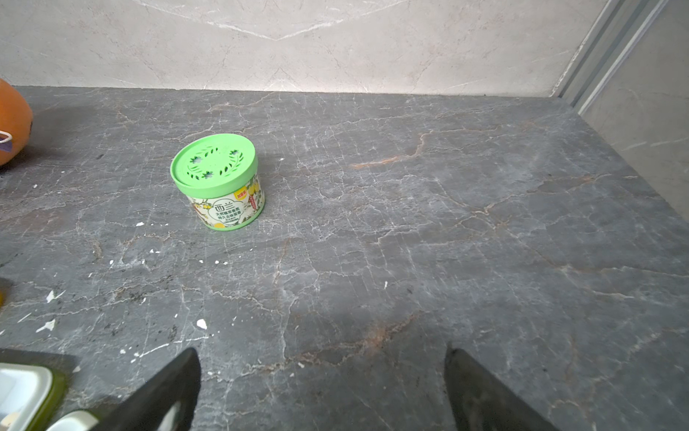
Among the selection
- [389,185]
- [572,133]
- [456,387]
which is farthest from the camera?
[572,133]

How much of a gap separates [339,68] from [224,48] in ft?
0.60

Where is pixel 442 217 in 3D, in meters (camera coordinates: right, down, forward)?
(0.091, 0.002, 0.242)

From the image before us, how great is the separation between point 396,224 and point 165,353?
19.9 cm

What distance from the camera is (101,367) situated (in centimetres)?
14.9

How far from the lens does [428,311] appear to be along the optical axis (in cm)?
18.5

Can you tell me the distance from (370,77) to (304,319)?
366 millimetres

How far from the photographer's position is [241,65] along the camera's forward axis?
39.9cm

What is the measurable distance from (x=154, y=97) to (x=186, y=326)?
0.38m

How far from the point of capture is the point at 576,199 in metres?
0.26

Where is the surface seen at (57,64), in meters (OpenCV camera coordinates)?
(-0.504, -0.247, 0.402)

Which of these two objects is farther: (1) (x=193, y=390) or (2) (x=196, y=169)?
(2) (x=196, y=169)

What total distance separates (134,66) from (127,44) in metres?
0.03

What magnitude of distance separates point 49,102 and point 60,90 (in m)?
0.04

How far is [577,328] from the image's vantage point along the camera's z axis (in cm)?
18.3

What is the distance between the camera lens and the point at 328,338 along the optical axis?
169 millimetres

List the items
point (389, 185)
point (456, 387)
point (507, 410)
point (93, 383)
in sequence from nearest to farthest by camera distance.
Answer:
point (507, 410)
point (456, 387)
point (93, 383)
point (389, 185)

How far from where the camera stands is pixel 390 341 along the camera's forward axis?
0.558ft

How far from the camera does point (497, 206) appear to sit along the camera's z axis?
0.25 meters

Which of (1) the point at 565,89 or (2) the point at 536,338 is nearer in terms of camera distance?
(2) the point at 536,338

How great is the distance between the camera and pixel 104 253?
0.20 metres

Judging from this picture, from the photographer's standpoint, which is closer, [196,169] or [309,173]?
[196,169]

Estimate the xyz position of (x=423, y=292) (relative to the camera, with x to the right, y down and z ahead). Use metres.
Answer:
(0.059, 0.055, 0.193)
